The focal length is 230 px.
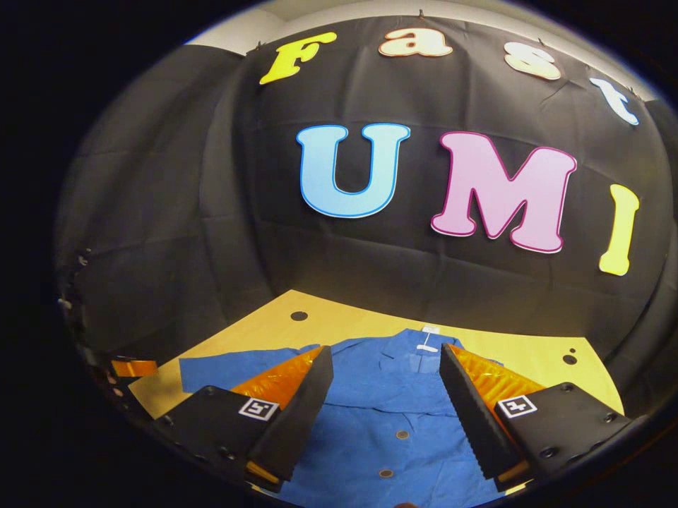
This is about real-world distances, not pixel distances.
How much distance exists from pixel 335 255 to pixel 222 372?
0.51 m

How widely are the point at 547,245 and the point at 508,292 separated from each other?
191 mm

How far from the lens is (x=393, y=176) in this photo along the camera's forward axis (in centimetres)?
54.6

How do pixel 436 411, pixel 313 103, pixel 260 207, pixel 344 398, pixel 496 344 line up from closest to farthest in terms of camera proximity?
pixel 436 411 < pixel 344 398 < pixel 496 344 < pixel 313 103 < pixel 260 207

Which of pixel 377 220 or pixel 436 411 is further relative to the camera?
pixel 377 220

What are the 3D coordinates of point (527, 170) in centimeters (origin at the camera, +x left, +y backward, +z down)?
(-43.5, -36.6, -24.0)

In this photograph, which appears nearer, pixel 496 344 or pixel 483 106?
pixel 483 106

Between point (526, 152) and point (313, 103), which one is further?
point (313, 103)

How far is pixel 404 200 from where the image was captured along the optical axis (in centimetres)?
55.6

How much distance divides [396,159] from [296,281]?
594 millimetres

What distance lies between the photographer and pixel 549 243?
387mm

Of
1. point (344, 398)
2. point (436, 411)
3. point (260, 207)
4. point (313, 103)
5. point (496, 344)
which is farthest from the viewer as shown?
point (260, 207)

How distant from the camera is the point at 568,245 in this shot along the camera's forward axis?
0.36 m

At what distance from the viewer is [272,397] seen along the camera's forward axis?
0.273 ft

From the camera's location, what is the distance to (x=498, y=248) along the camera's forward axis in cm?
47.1

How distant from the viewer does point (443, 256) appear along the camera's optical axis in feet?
1.83

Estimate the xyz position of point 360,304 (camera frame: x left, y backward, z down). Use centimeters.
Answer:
(-7.0, -74.9, 19.4)

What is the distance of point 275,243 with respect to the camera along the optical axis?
813 millimetres

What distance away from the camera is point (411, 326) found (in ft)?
2.08

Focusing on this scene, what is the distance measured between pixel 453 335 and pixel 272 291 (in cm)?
71.3

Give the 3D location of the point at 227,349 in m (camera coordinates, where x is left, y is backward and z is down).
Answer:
(0.307, -0.493, 0.273)

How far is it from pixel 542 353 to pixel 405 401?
473 mm

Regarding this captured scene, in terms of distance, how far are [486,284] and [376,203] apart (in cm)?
40.0
